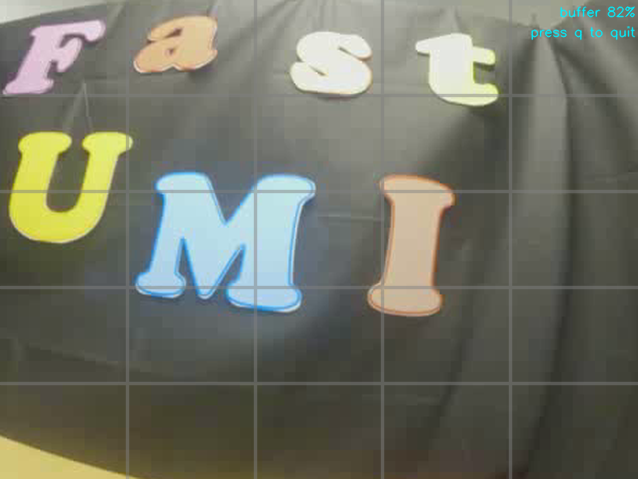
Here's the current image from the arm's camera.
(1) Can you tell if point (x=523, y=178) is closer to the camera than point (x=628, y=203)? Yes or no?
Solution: no
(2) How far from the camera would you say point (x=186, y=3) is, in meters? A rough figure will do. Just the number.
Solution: 1.08
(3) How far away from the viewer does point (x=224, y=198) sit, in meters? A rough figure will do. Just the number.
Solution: 0.90
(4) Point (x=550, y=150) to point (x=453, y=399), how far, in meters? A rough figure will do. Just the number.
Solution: 0.65
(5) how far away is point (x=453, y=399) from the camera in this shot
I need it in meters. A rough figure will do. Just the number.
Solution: 0.78
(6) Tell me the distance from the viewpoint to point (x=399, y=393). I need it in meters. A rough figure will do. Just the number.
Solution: 0.79
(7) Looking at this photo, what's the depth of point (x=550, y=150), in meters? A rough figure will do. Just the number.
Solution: 0.91
